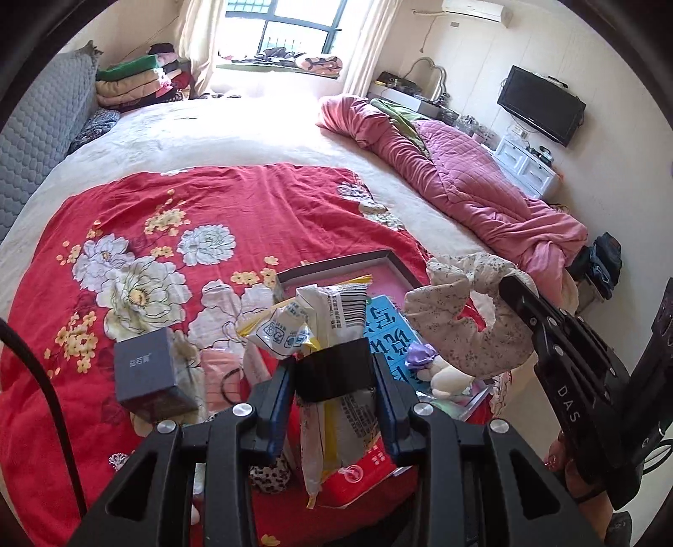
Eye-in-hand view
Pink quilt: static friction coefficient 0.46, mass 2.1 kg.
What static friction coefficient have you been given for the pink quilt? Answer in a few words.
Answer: 0.46
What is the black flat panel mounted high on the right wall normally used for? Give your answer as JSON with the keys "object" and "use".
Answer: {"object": "television", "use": "watching programmes and videos"}
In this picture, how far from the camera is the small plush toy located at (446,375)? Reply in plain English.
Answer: The camera sees the small plush toy located at (446,375) at a depth of 0.29 meters.
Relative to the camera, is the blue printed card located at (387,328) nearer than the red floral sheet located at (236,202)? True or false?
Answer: true
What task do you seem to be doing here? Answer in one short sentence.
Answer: I seem to be picking up and sorting items from a pile on the bed, with a crinkly packet in my gripper.
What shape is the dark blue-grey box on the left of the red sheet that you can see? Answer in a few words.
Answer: Roughly a cube
